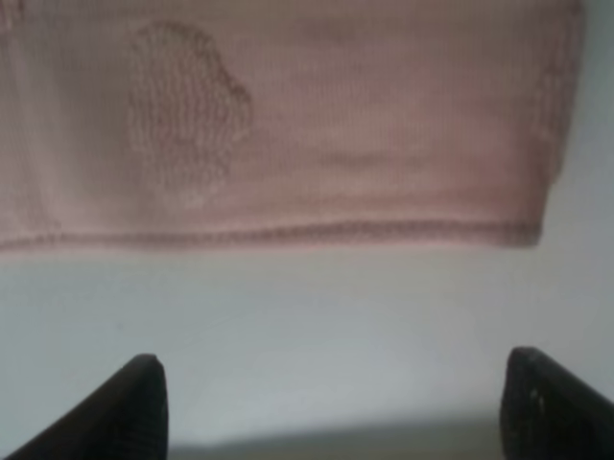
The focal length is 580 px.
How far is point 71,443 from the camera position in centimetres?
7.7

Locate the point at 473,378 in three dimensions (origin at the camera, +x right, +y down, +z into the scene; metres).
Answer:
(0.045, 0.040, 0.157)

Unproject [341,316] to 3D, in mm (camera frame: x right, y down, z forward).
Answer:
(9, 23, 152)

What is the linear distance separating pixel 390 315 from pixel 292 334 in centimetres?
2.7

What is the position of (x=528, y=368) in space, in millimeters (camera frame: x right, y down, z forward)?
(37, 23, 97)

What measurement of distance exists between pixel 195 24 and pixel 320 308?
0.075 m

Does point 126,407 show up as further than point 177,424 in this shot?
No

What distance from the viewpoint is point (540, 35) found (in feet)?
0.391

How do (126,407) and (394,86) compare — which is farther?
(394,86)

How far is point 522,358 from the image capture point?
0.100m

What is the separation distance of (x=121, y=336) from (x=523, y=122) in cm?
11.4

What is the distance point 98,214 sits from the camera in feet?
0.463

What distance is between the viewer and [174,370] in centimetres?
16.1

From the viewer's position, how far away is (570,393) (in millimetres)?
87

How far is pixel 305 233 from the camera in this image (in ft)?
0.463

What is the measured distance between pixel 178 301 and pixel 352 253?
0.047m

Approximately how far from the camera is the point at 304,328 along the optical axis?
0.505 feet

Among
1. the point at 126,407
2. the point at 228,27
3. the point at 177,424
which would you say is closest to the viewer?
the point at 126,407

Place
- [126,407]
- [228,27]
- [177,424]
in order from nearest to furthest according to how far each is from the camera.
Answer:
1. [126,407]
2. [228,27]
3. [177,424]

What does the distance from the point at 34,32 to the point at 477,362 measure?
0.433ft

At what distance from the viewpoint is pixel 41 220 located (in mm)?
143

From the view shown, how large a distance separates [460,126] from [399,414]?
8.2 centimetres
